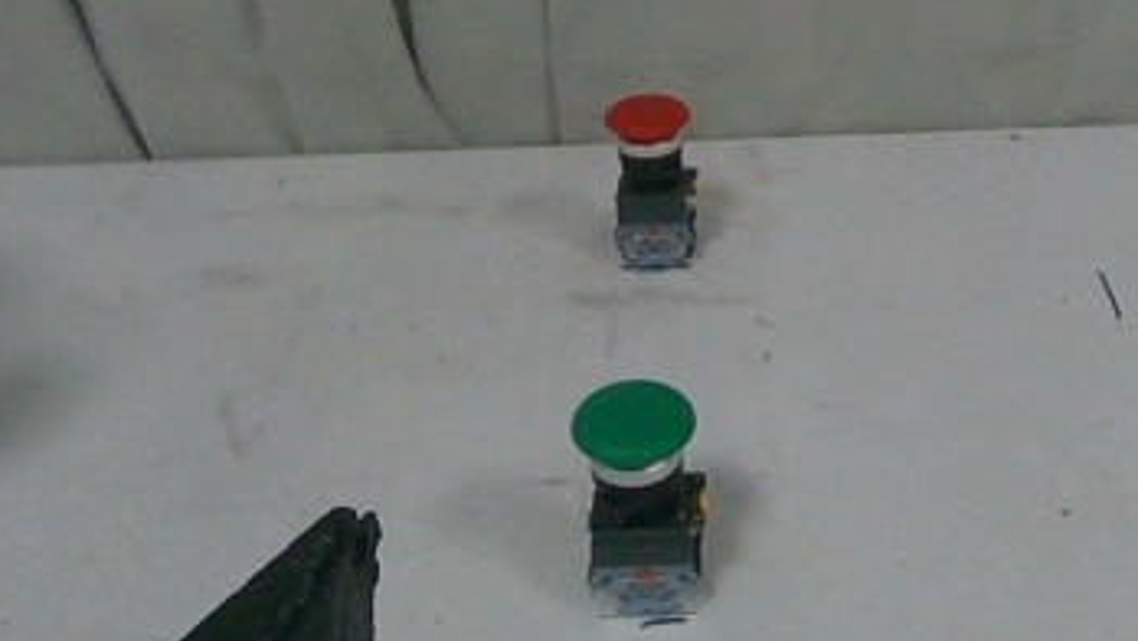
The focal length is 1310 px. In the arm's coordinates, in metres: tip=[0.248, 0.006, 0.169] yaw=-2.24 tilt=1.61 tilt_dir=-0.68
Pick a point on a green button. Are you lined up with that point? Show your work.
Green button: pixel (636, 426)
Where the gripper would land if lowered straight down: below the image
Offset right in the image ≈ -0.048 m
Offset up in the image ≈ 0.243 m
Image right, in the arm's axes = (cos(yaw), sin(yaw)) = (cos(-2.24), sin(-2.24)) = (-0.620, -0.784)
Image up, in the arm's axes = (-sin(yaw), cos(yaw)) = (0.784, -0.620)
Move = offset right × image right + offset up × image up = -0.048 × (-0.620, -0.784) + 0.243 × (0.784, -0.620) = (0.220, -0.113) m
New position = tip + move = (0.248, 0.006) + (0.220, -0.113) = (0.468, -0.107) m
Distance to move = √(0.220² + (-0.113)²) = 0.247 m
Lined up (within 0.02 m)? 0.247 ≥ 0.02, so no
